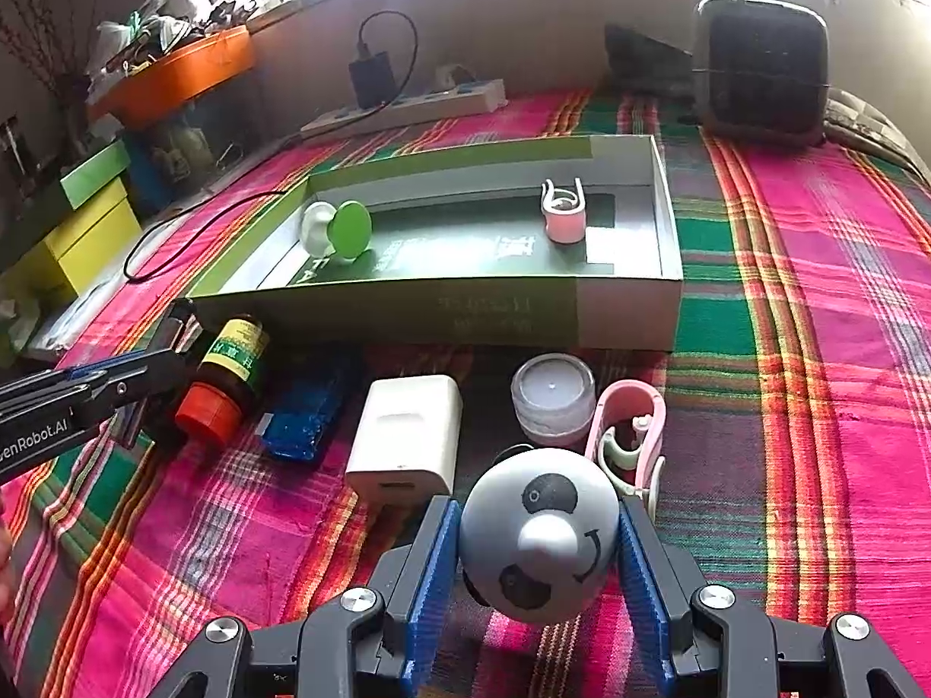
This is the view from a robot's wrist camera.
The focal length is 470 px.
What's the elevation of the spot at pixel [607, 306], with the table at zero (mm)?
22 millimetres

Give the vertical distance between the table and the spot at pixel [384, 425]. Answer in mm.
19 millimetres

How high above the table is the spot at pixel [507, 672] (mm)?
0 millimetres

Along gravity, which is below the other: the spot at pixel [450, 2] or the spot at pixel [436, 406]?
the spot at pixel [436, 406]

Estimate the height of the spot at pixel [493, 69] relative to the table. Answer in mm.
33 millimetres

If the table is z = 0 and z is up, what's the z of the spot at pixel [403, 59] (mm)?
69 millimetres

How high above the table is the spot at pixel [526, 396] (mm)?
16 millimetres

